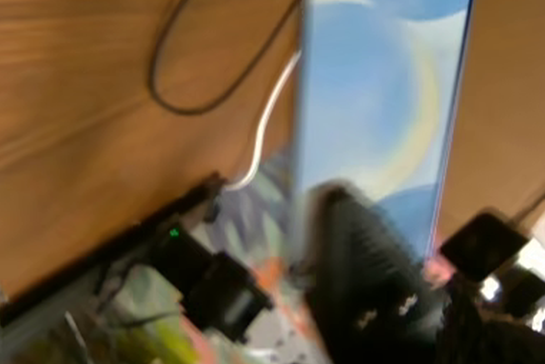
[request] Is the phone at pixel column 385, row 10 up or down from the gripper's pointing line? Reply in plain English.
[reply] Shift up.
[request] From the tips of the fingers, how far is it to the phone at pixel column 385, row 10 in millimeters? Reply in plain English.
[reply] It measures 156mm.
